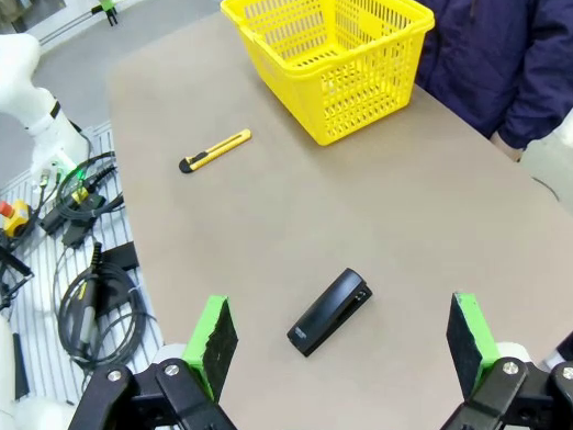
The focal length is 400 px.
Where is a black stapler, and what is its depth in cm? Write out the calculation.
Position in the image: (349, 291)
Opposite edges: (294, 346), (361, 279)
Apparent size = √((361 − 294)² + (346 − 279)²) = 95 px
Actual size ≈ 11.2 cm
Depth = focal length × actual size ÷ apparent size = 400 × 11.2 ÷ 95 = 47.2 cm
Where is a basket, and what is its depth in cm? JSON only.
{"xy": [332, 41], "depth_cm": 86.1}
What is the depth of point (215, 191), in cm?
64.5
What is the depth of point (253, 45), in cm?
64.3
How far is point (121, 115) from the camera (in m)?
0.834
